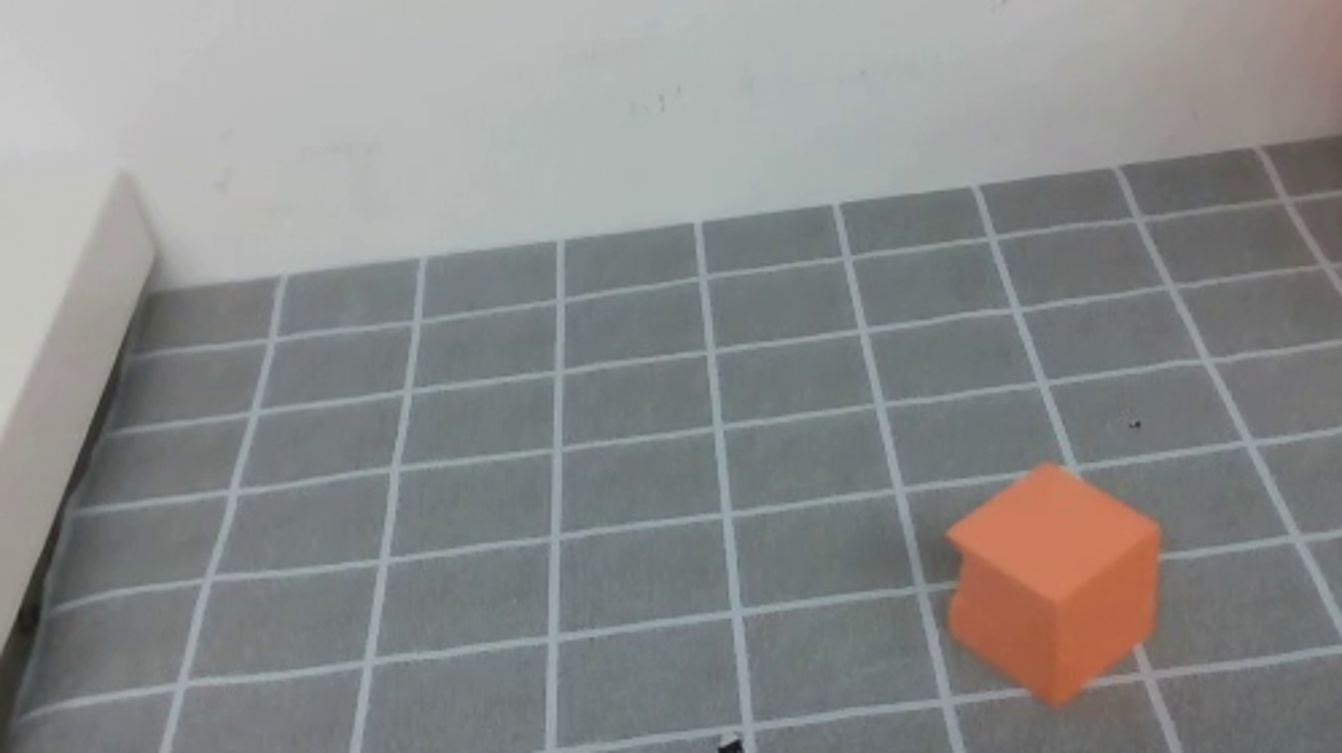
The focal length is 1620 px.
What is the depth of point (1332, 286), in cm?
52.1
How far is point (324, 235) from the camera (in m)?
0.58
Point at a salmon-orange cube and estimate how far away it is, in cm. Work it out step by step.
Location: (1058, 558)
Edges: (993, 665), (1109, 496)
Span in the image = √((1109 − 993)² + (665 − 496)²) = 205 px
Physical span ≈ 5.1 cm
Distance from the camera = focal length × physical span / span in the image = 1620 × 5.1 / 205 = 40.3 cm
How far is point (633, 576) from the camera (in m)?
0.45
